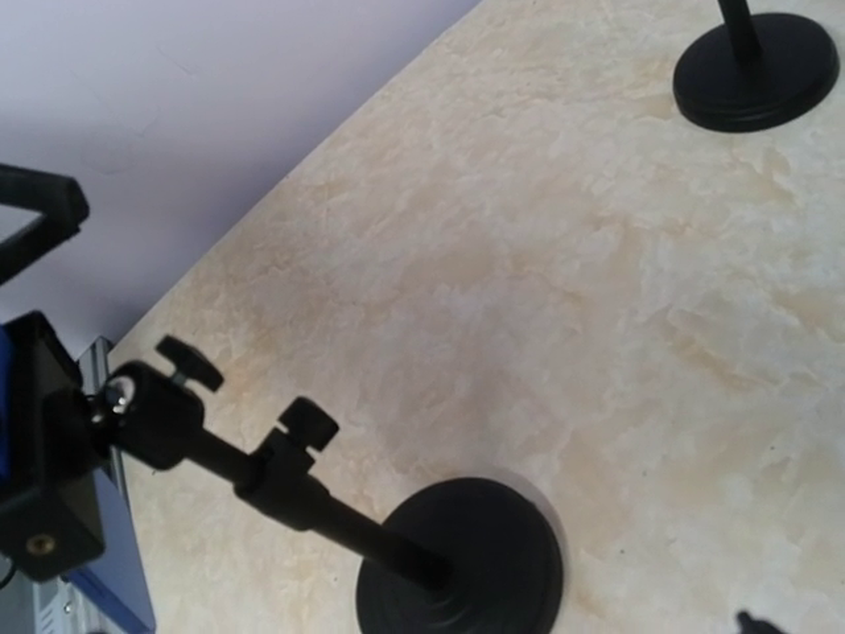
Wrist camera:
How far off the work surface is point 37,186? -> Approximately 10.2 inches
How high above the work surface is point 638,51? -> Approximately 0.0 inches
